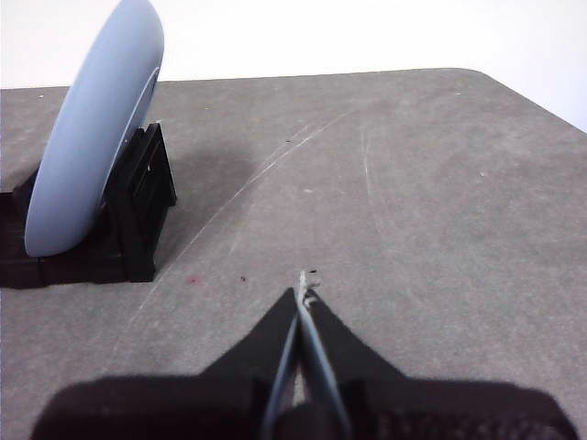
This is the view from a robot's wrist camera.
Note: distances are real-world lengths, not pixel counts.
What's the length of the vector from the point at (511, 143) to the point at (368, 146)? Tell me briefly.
Roughly 6.7 inches in a straight line.
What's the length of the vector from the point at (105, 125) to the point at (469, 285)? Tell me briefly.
Roughly 10.1 inches in a straight line.
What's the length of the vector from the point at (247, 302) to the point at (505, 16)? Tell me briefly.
Roughly 27.6 inches in a straight line.
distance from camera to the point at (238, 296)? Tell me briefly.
Maybe 11.5 inches.
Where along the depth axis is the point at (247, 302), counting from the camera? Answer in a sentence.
The point at (247, 302) sits about 11.3 inches away.
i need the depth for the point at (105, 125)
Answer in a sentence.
I'd estimate 8.9 inches.
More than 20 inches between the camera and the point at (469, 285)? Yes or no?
no
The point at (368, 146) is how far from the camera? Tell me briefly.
Approximately 19.4 inches.
